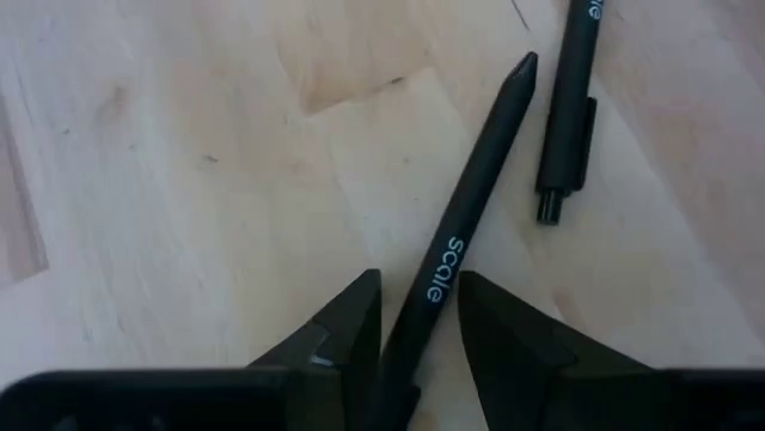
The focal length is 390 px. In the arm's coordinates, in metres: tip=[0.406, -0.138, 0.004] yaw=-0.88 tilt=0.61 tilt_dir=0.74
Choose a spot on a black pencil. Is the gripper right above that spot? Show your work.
Black pencil: pixel (471, 210)
Where the gripper would land: (421, 287)
Error right in the image ≈ 0.013 m
Error up in the image ≈ 0.018 m
Image right, in the arm's axes = (cos(yaw), sin(yaw)) = (cos(-0.88), sin(-0.88)) = (0.637, -0.771)
Image up, in the arm's axes = (-sin(yaw), cos(yaw)) = (0.771, 0.637)
Move = error right × image right + error up × image up = 0.013 × (0.637, -0.771) + 0.018 × (0.771, 0.637) = (0.022, 0.001) m
Goal = tip + move = (0.406, -0.138) + (0.022, 0.001) = (0.428, -0.137) m
Distance to move = √(0.022² + 0.001²) = 0.022 m
Lined up (within 0.02 m)? 0.022 ≥ 0.02, so no
